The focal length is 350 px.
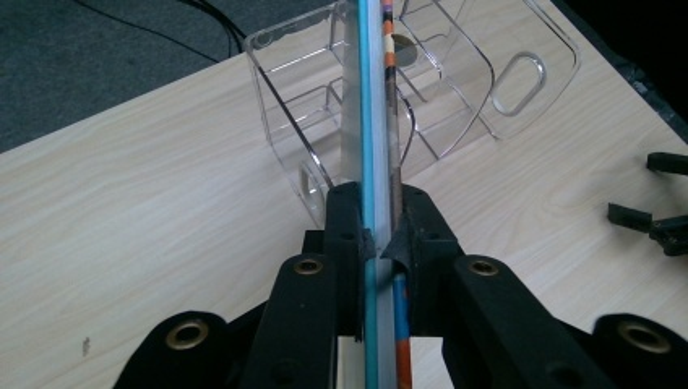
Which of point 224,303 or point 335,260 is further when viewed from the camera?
point 224,303

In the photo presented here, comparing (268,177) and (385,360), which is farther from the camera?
(268,177)

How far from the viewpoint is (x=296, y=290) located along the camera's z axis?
0.066 m

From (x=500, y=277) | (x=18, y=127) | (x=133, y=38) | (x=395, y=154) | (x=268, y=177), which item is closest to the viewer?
(x=500, y=277)

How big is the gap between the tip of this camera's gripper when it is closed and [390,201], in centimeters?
1.9

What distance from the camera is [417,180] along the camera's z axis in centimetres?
39.4

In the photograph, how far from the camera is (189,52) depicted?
1193 mm

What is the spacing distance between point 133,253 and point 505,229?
38.6cm

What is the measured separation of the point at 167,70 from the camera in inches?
45.84

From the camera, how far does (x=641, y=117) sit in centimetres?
44.9

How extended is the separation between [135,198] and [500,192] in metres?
0.395

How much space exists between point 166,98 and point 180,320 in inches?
15.94

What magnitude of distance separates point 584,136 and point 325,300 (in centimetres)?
48.4

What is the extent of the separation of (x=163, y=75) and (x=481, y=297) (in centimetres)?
132.4

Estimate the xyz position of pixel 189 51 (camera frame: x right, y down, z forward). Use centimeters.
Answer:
(-52.9, -49.1, 119.4)

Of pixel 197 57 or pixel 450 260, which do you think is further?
pixel 197 57

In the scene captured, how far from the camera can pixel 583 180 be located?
0.412 m

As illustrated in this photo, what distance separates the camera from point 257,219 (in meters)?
0.365

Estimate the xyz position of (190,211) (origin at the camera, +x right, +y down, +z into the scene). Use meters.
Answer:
(-0.158, 0.017, 0.363)

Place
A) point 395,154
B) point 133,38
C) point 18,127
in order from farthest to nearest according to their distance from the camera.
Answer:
1. point 133,38
2. point 18,127
3. point 395,154

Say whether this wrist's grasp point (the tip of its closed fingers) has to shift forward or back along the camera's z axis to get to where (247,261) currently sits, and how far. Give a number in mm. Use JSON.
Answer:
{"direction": "forward", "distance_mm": 238}

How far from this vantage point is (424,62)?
0.445 meters

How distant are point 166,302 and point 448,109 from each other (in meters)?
0.372

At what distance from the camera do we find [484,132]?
421 mm

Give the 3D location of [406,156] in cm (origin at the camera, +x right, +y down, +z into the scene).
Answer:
(7.1, -4.4, 40.1)

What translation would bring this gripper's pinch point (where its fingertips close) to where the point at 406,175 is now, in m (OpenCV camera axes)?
(0.060, -0.029, 0.281)

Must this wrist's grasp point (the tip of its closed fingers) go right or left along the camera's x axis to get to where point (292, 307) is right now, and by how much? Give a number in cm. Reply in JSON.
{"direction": "left", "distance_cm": 1.9}
